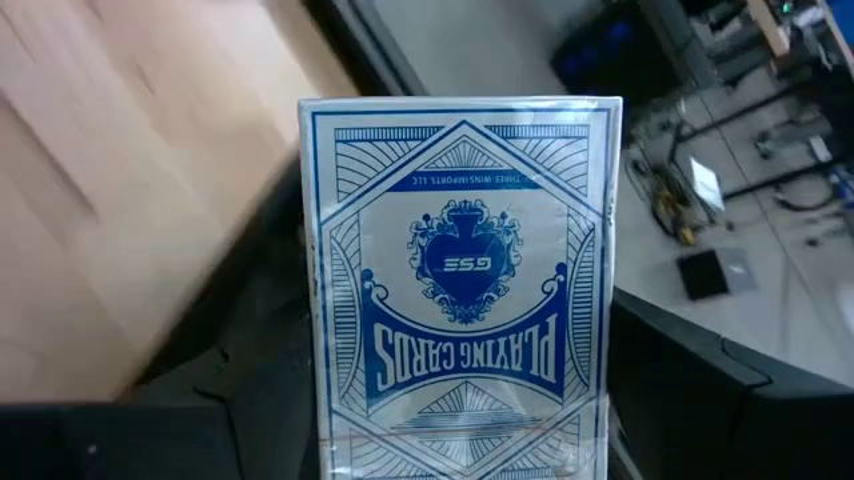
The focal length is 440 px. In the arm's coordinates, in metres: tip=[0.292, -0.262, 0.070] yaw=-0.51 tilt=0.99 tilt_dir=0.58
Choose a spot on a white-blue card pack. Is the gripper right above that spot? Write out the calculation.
White-blue card pack: at (459, 279)
Where the gripper would land: (466, 309)
Gap right in the picture ~ -0.017 m
Gap up in the picture ~ -0.002 m
Picture right, in the arm's axes = (cos(yaw), sin(yaw)) = (cos(-0.51), sin(-0.51)) = (0.873, -0.488)
Picture up, in the arm's axes = (-sin(yaw), cos(yaw)) = (0.488, 0.873)
Move = gap right * picture right + gap up * picture up = -0.017 * (0.873, -0.488) + (-0.002) * (0.488, 0.873) = (-0.016, 0.007) m
Target = tip + move = (0.292, -0.262) + (-0.016, 0.007) = (0.276, -0.255) m
Length of the move = sqrt((-0.016)**2 + 0.007**2) = 0.017 m
Lined up (within 0.02 m)? 0.017 < 0.02, so yes
